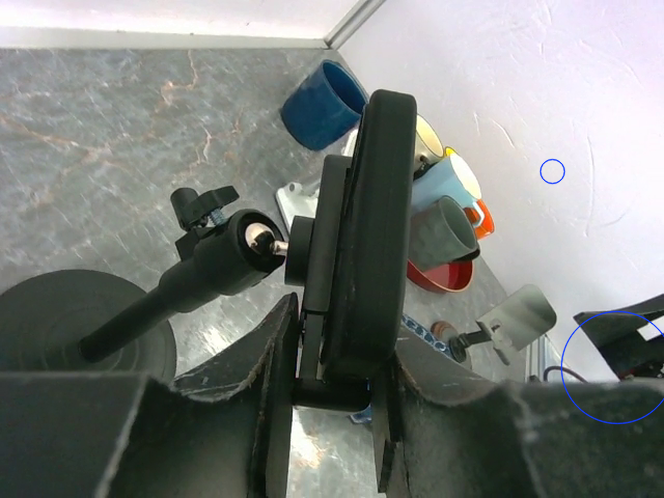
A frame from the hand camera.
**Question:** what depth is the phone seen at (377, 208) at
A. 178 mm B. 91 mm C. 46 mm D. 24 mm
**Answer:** B

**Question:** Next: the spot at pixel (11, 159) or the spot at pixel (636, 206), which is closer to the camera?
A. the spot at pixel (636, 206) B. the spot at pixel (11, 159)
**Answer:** B

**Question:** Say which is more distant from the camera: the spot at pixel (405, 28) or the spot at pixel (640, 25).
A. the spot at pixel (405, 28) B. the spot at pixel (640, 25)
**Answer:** A

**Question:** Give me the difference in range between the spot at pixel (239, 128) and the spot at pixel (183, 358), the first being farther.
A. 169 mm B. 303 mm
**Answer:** A

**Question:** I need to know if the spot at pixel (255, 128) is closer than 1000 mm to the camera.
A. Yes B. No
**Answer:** A

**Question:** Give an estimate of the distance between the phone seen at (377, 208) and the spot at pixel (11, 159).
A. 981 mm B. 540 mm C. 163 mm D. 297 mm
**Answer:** D

